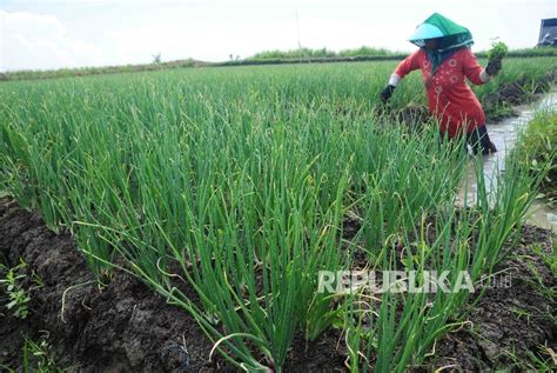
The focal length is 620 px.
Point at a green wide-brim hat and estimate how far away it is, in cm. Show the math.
Pixel: (442, 32)
Opposite edges: (415, 31), (471, 35)
Size in pixels = sqrt((471 - 415)**2 + (35 - 31)**2) = 56 px
Real size ~ 37.4 cm
Depth = focal length * real size / size in pixels = 620 * 37.4 / 56 = 414.1 cm
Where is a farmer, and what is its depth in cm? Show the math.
Pixel: (449, 79)
Opposite edges: (424, 21), (482, 153)
Size in pixels = sqrt((482 - 424)**2 + (153 - 21)**2) = 144 px
Real size ~ 98.7 cm
Depth = focal length * real size / size in pixels = 620 * 98.7 / 144 = 425.0 cm
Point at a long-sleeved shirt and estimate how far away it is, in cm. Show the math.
Pixel: (449, 88)
Opposite edges: (416, 51), (481, 125)
Size in pixels = sqrt((481 - 416)**2 + (125 - 51)**2) = 98 px
Real size ~ 68.0 cm
Depth = focal length * real size / size in pixels = 620 * 68.0 / 98 = 430.2 cm
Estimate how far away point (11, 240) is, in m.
2.965
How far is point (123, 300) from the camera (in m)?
2.452
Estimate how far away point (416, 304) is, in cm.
200.4
